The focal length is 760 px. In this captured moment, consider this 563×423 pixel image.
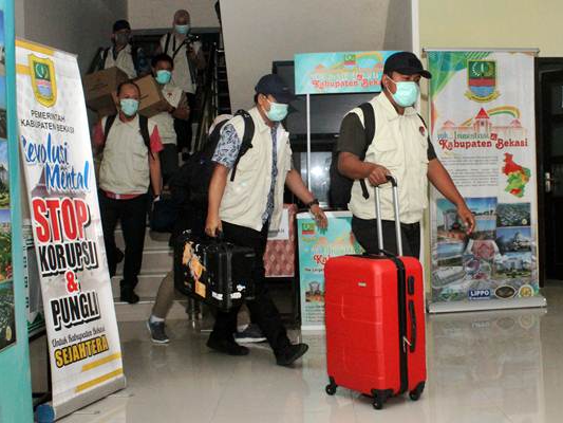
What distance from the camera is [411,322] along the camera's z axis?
3237 millimetres

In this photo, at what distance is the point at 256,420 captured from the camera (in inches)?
126

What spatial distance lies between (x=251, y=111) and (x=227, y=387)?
5.03 feet

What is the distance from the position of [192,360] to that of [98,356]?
3.21 feet

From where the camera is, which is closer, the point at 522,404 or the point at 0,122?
the point at 0,122

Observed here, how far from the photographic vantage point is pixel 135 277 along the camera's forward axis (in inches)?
230

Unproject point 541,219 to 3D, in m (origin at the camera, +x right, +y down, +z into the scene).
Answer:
(2.31, 0.07, 6.72)

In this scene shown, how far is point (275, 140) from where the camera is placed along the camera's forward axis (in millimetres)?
4242

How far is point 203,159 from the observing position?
4347 millimetres

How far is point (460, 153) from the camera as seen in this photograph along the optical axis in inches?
231

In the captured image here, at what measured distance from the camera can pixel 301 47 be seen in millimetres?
7051

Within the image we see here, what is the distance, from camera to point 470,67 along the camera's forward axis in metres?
5.84

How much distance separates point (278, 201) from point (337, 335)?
1.17 m

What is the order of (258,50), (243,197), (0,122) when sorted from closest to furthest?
(0,122) < (243,197) < (258,50)

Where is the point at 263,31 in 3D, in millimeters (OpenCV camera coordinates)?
(-162, -1625, 6824)

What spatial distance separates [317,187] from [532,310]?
2.08 meters

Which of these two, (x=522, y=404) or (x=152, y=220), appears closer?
(x=522, y=404)

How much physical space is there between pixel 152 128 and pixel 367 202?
101 inches

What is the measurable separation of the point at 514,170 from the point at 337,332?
3116 mm

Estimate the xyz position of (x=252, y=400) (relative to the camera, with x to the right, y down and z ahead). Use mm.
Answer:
(-133, 882, 3537)

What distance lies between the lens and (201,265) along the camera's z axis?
393 centimetres

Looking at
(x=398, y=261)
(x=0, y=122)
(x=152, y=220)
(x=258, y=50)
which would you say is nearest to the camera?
(x=0, y=122)

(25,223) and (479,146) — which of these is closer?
(25,223)
